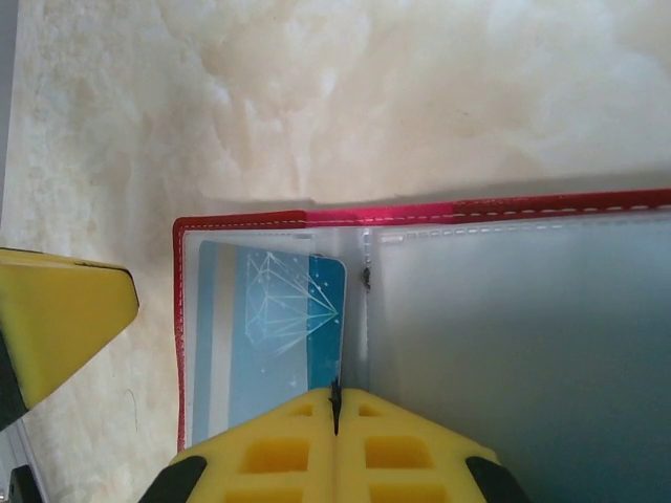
Input: How far left or right should I steer the arm to line up with the blue card at <267, 320>? Answer in millimeters. Leave out the unit. Use signs: + is right.
Output: -19
Input: how far up or down should you move the gripper, in its own frame, to line up on the blue card at <267, 320>? Answer in millimeters. Leave out the unit. Count down as positive.
Output: -8
Input: tcp to the blue card at <267, 320> along the approach axis, how far
Answer in millimeters. Leave out the unit.
Output: 24
